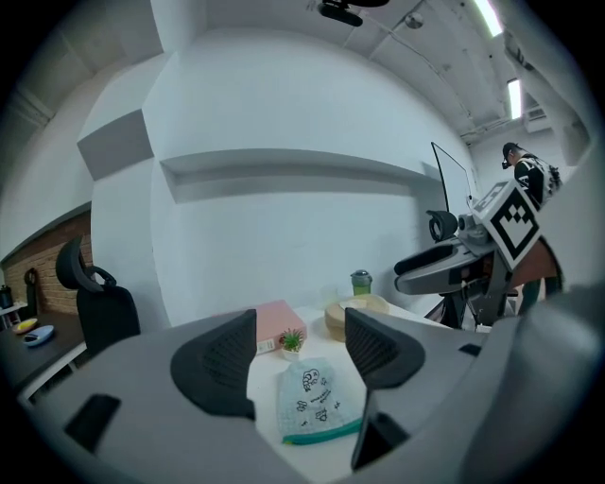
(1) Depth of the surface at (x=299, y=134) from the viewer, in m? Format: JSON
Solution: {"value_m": 0.564}
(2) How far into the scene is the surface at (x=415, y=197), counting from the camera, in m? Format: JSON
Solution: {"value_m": 1.062}
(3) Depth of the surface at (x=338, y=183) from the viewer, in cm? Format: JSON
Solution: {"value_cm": 80.8}
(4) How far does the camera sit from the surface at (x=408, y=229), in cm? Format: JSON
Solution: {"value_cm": 101.6}
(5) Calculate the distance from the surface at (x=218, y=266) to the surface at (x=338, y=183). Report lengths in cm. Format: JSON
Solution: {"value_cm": 79.4}
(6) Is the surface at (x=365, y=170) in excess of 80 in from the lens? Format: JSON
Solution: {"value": false}
